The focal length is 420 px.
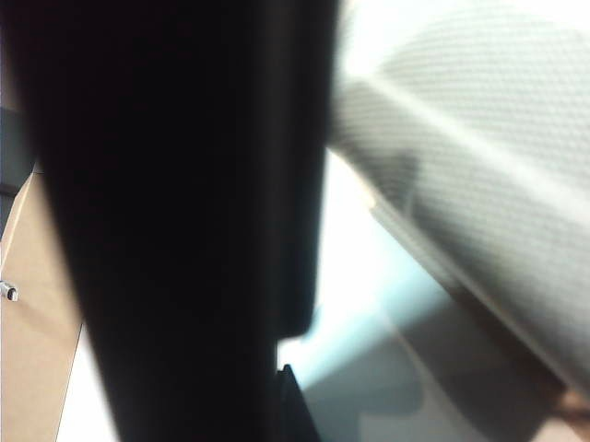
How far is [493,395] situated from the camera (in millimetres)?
96

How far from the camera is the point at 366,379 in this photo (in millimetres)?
121

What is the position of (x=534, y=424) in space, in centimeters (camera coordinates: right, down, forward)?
(4.9, 4.3, 8.8)

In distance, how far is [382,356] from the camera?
11.9cm

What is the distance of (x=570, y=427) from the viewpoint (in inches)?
3.29

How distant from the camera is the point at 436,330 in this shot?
0.110 metres

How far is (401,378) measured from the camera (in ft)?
0.370

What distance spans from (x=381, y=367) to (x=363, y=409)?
0.50 inches

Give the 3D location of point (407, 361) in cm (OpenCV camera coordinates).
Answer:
(2.9, 3.8, 11.3)

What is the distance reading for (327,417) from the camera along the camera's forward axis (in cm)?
12.7

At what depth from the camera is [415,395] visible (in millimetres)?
109

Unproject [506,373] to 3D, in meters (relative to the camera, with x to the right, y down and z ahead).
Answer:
(0.047, 0.035, 0.095)

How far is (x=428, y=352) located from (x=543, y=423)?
2.9 cm

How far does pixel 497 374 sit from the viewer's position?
0.097m
